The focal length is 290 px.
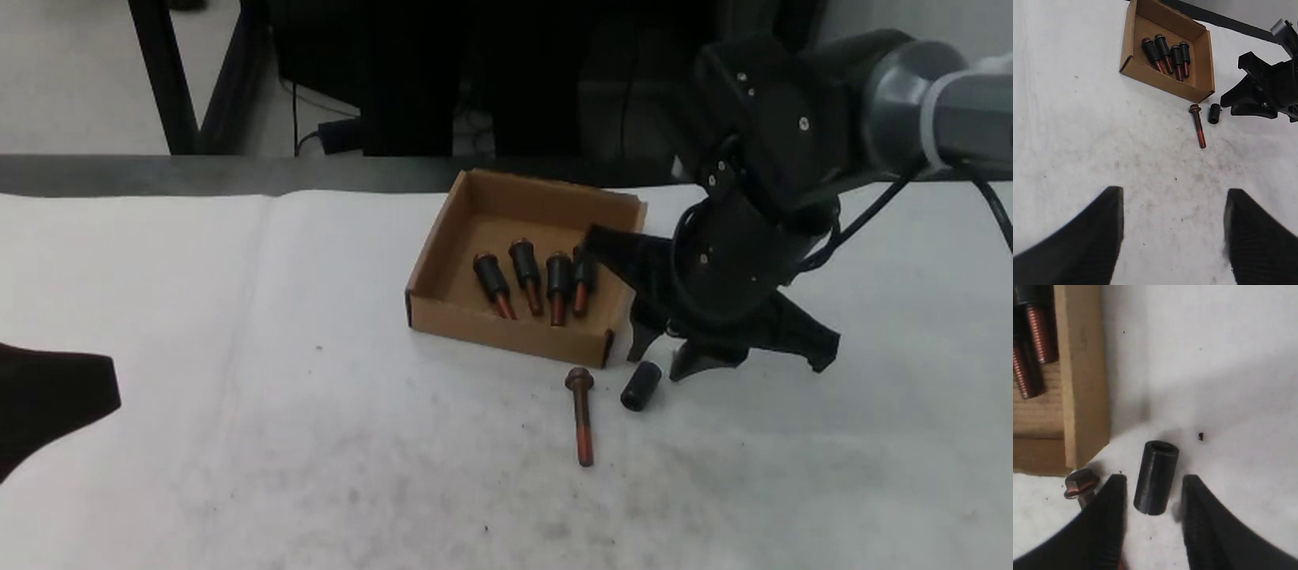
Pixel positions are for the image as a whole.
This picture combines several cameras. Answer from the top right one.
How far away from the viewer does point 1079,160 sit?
0.35m

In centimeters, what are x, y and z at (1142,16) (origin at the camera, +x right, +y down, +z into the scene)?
(-2.4, -22.7, 52.2)

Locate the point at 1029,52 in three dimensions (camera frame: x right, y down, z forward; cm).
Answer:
(-16.0, -11.5, 38.2)

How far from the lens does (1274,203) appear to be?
0.48 metres

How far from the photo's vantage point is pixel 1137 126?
0.41 meters

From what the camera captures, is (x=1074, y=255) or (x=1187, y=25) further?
(x=1187, y=25)

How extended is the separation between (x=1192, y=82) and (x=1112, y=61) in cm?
14.8

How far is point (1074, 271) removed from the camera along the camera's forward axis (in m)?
0.07

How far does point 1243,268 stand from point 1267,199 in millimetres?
417

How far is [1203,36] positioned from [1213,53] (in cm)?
5.7

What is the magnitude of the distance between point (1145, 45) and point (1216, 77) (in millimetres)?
160

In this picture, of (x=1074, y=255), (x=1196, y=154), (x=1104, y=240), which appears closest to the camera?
(x=1074, y=255)

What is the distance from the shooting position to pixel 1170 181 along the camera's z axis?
0.40m

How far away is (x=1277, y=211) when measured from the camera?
0.48 m

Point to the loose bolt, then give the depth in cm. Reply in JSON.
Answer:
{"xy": [1198, 125], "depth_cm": 46.4}

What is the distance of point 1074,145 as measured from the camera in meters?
0.36

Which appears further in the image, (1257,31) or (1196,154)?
(1257,31)

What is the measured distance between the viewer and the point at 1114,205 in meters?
0.10
